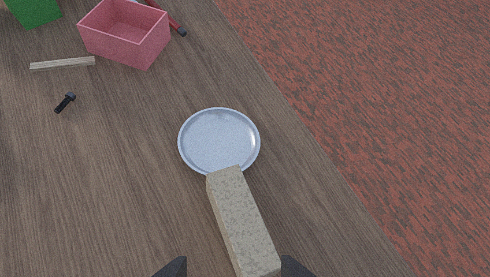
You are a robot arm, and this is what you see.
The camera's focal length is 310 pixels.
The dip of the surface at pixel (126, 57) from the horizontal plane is 90°.
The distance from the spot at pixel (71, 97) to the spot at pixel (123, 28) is 11.9 cm.
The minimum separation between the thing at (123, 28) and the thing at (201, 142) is 8.8 cm.
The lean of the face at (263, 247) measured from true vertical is 90°.
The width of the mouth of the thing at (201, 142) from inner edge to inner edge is 7.4 cm.
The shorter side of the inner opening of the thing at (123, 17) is 5.7 cm.
